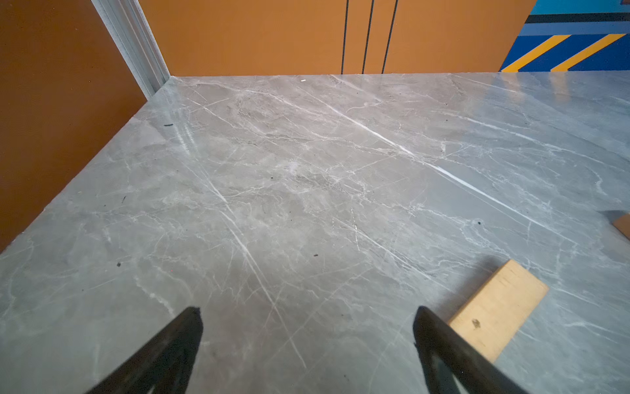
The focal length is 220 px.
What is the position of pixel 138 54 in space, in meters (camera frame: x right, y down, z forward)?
(-0.279, -0.213, 0.366)

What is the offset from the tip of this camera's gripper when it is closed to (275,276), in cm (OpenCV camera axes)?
(-2.5, 1.1, 8.1)

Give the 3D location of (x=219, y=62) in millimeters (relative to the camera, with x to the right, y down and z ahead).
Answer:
(-159, -220, 399)

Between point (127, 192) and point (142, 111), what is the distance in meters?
0.17

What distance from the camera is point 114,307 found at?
165 millimetres

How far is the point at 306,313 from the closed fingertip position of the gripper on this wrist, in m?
0.07

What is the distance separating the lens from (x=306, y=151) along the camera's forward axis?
27.0 cm

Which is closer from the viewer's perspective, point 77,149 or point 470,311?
point 470,311

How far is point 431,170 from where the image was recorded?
0.24 metres

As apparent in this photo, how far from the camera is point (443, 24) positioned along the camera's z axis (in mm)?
348

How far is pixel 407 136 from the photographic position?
0.933ft

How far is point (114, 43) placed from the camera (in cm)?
33.9

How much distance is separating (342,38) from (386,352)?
1.324 ft

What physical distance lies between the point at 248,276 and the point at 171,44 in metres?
0.41

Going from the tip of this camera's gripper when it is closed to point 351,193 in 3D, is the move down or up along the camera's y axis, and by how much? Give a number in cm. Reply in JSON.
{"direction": "up", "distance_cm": 5.0}

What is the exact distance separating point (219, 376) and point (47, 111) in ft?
1.15

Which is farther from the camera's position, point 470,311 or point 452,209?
point 452,209

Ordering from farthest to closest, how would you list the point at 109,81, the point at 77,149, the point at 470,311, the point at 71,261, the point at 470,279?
the point at 109,81 → the point at 77,149 → the point at 71,261 → the point at 470,279 → the point at 470,311

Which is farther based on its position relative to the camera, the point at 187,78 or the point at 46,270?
the point at 187,78

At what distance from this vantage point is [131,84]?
37.4cm

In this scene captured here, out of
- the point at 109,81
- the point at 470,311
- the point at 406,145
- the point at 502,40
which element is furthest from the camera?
the point at 502,40

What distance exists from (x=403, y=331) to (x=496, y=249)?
108mm

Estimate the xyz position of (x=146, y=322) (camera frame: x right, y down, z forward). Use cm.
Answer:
(-11.4, 8.7, 15.7)

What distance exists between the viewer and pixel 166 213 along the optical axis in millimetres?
218

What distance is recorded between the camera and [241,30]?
0.36 metres

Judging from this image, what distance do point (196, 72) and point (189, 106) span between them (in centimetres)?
11.0

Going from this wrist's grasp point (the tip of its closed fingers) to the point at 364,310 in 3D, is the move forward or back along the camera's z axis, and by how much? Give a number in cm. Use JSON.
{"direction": "forward", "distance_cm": 6.4}
